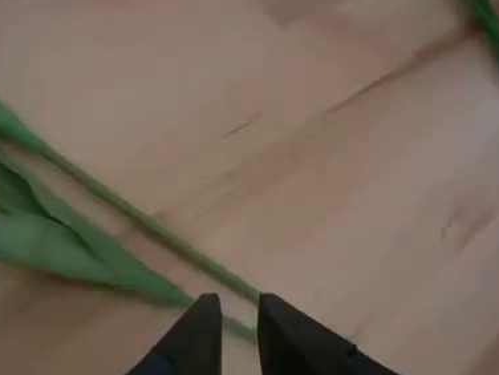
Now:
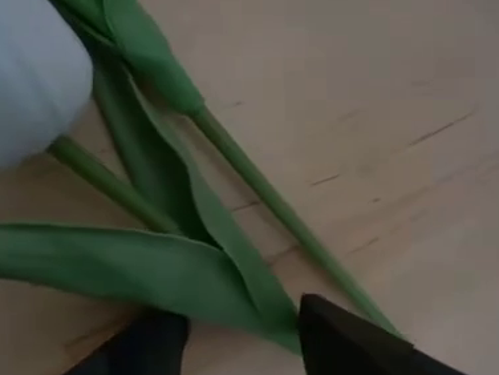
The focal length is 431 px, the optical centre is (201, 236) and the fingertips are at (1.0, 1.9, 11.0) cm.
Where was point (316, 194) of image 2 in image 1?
[145, 190]
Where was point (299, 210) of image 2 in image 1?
[131, 201]
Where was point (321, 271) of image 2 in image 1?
[164, 243]
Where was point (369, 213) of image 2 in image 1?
[196, 191]
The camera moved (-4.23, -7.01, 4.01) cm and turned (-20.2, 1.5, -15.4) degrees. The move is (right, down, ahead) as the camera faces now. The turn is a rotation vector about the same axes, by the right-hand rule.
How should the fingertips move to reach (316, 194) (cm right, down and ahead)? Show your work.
Same point in image 1: (145, 190)
Lens distortion: small
With the camera's turn undone = (145, 190) rotated by (20.2, -1.5, 15.4) degrees = (164, 7)
Disparity in y = 7 − 194 = -187 px
Pixels from centre = 7 − 236 = -229 px
Depth = (focal length × move down − pixels from centre × move ahead) / disparity = (431 × (-7.01) − (-229) × 4.01) / (-187) = (-3021.31 − (-918.29)) / (-187) = -2103.02 / (-187) = 11.2 cm
Right of the camera = (x − centre x) × depth / focal length = (316 − 201) × 11.2 / 431 = 3.0 cm
Down from the camera = (y − centre y) × depth / focal length = (194 − 236) × 11.2 / 431 = -1.1 cm
From the fingertips = (right, down, depth) − fingertips = (3.0, -1.1, 11.2) − (1.0, 1.9, 11.0) = (2.0, -3.0, 0.2) cm
Between the fingers? no
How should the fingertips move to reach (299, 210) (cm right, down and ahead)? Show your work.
Same point in image 1: (131, 201)
Lens distortion: small
With the camera's turn undone = (131, 201) rotated by (20.2, -1.5, 15.4) degrees = (146, 16)
Disparity in y = 16 − 210 = -194 px
Pixels from centre = 16 − 236 = -220 px
Depth = (focal length × move down − pixels from centre × move ahead) / disparity = (431 × (-7.01) − (-220) × 4.01) / (-194) = (-3021.31 − (-882.2)) / (-194) = -2139.11 / (-194) = 11.0 cm
Right of the camera = (x − centre x) × depth / focal length = (299 − 201) × 11.0 / 431 = 2.5 cm
Down from the camera = (y − centre y) × depth / focal length = (210 − 236) × 11.0 / 431 = -0.7 cm
From the fingertips = (right, down, depth) − fingertips = (2.5, -0.7, 11.0) − (1.0, 1.9, 11.0) = (1.5, -2.6, 0.0) cm
Between the fingers? no
